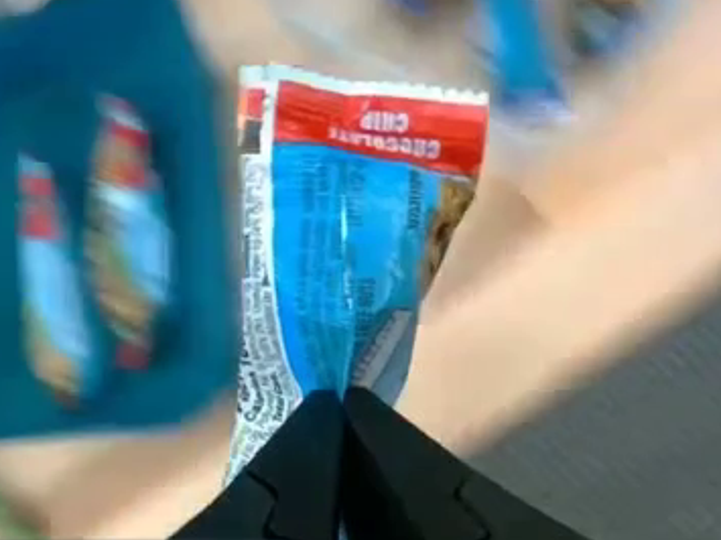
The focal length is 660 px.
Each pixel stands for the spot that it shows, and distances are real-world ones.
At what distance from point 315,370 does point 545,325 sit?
20.1 centimetres

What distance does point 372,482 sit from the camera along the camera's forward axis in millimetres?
79

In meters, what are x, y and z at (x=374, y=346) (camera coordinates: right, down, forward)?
(0.002, 0.013, 0.109)

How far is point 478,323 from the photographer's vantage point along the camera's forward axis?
0.293 metres

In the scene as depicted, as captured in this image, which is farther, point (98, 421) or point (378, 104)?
point (98, 421)

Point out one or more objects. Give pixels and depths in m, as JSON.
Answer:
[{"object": "teal bin", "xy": [66, 210], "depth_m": 0.293}]

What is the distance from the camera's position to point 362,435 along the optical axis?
8.5 centimetres

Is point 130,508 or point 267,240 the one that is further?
point 130,508

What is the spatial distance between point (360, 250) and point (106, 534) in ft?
0.888

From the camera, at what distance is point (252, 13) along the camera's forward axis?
326 millimetres

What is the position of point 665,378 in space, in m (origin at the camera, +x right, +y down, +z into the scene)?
(0.122, 0.044, 0.279)

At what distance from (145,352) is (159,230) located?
5.4 cm

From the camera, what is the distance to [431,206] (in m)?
0.113

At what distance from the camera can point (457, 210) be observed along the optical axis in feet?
0.386

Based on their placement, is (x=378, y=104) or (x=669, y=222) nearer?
(x=378, y=104)

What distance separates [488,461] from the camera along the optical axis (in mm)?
285

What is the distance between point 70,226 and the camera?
11.50 inches

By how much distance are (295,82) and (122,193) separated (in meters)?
0.201
